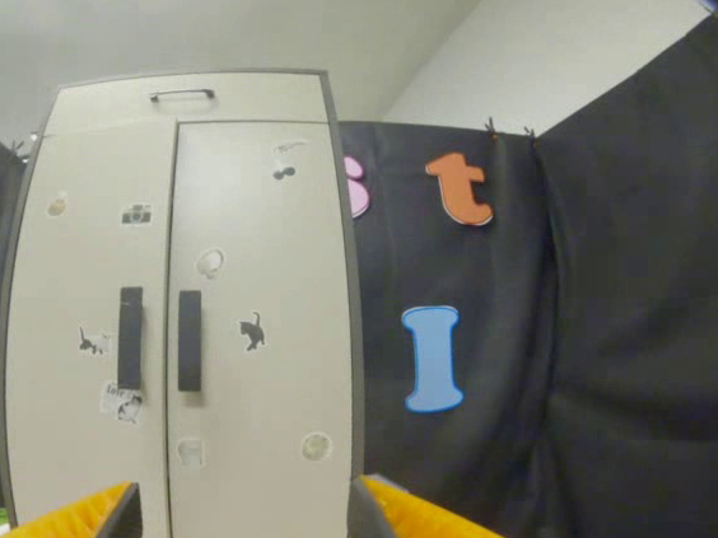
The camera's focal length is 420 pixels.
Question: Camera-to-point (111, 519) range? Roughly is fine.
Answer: 3 inches.

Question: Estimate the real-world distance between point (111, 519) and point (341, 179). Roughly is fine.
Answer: 24 inches.

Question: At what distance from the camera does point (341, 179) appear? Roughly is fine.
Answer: 26 inches.

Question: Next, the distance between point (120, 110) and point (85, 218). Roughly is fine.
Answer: 11 inches.

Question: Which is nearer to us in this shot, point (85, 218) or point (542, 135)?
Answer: Point (85, 218).

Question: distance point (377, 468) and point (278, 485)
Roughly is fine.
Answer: 25 inches.

